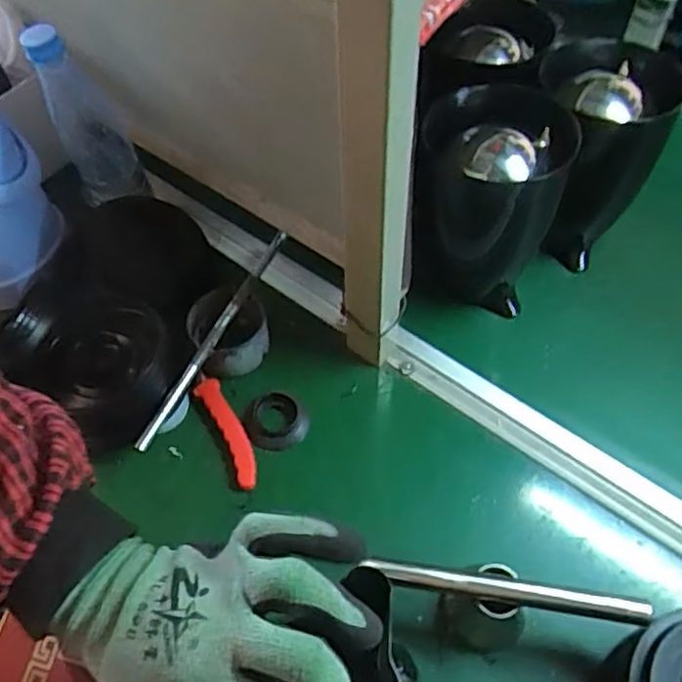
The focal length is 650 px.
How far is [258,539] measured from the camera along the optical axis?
31.5 centimetres

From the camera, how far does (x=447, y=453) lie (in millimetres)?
600

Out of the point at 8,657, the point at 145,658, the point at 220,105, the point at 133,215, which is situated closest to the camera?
the point at 145,658

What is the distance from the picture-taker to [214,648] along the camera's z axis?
0.288 meters

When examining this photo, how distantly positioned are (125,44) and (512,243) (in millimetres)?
410

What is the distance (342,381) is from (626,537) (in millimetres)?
281

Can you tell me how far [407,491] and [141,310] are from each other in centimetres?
30.0

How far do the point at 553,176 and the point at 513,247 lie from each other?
9.7 centimetres

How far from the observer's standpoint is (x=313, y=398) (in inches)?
24.34

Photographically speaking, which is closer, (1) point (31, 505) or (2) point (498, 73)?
(1) point (31, 505)

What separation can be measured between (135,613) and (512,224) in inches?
17.27

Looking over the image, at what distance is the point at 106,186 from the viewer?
0.668m

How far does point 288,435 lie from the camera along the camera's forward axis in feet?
1.931

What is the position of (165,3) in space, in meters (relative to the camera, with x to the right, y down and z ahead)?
(-0.140, -0.269, 0.518)

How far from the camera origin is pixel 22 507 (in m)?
0.316

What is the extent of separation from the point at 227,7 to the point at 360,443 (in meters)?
0.381

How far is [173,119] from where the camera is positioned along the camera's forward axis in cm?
66.9

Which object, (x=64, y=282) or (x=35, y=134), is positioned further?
(x=35, y=134)

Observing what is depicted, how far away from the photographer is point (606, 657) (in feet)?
1.571

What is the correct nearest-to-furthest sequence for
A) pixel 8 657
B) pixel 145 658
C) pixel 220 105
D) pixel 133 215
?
pixel 145 658 < pixel 8 657 < pixel 220 105 < pixel 133 215

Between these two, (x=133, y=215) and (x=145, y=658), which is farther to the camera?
(x=133, y=215)

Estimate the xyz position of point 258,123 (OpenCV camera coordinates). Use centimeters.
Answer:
(-7.6, -20.0, 59.7)

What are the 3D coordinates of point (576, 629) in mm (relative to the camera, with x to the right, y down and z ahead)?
(177, 217, 488)
